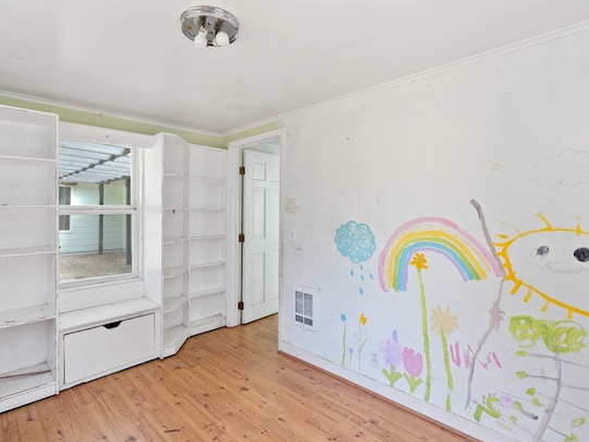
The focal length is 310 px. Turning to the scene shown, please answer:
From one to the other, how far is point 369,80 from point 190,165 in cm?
213

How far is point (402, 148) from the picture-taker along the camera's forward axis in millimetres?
2308

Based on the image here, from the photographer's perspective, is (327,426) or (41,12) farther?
(327,426)

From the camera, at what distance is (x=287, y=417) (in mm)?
2203

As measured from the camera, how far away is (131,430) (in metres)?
2.01

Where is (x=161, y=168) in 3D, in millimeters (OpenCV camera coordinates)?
(-1267, -502, 2917)

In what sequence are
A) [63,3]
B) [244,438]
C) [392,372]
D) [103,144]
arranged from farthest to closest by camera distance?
[103,144], [392,372], [244,438], [63,3]

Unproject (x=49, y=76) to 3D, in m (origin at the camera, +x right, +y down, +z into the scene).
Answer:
(-1.74, -1.03, 2.12)

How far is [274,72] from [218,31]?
0.59 m

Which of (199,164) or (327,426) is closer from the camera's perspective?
(327,426)

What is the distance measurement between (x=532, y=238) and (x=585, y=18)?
1.12 m

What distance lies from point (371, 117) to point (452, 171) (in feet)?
2.43

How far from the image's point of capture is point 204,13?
1423mm

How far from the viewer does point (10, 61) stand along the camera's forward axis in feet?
6.19

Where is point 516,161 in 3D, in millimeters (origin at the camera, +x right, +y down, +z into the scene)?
(1261, -338, 1851)

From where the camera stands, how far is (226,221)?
3.75 metres

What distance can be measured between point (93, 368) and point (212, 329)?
136 cm

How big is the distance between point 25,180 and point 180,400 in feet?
6.96

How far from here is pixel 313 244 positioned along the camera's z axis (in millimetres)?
2877

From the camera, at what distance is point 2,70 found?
2016mm

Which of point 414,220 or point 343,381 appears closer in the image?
point 414,220

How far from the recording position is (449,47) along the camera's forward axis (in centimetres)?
184

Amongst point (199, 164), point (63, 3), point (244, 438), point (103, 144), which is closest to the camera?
point (63, 3)
